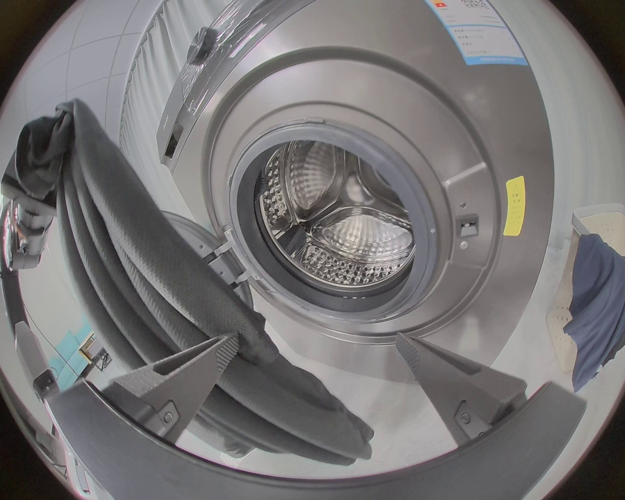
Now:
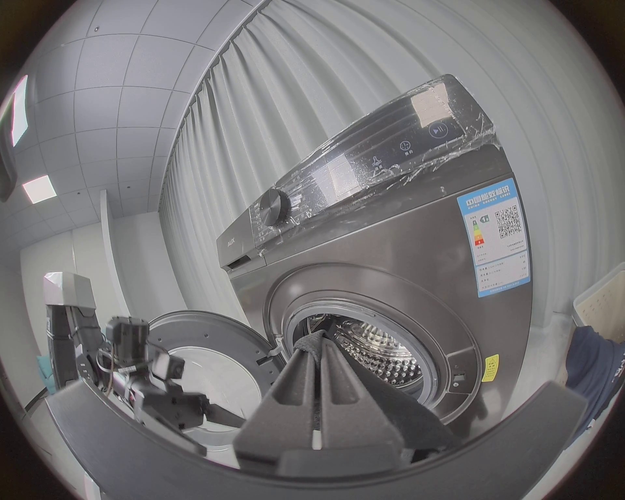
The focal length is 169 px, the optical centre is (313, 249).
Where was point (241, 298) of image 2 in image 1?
[182, 190]
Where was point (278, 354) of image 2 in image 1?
[228, 250]
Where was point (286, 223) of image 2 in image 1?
[212, 52]
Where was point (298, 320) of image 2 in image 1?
[237, 182]
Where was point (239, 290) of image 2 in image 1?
[180, 180]
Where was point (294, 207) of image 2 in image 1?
[221, 35]
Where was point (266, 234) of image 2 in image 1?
[192, 81]
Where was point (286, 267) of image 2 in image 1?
[216, 107]
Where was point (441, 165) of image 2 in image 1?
out of view
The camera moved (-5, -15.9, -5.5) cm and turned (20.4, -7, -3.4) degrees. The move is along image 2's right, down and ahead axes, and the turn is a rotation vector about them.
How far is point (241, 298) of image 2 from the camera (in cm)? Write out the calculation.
Same point in image 1: (182, 190)
Lens distortion: too large to triangulate
Depth by eye ≈ 44.8 cm
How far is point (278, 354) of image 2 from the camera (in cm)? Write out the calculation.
Same point in image 1: (228, 250)
Lens distortion: too large to triangulate
Depth by eye ≈ 40.2 cm
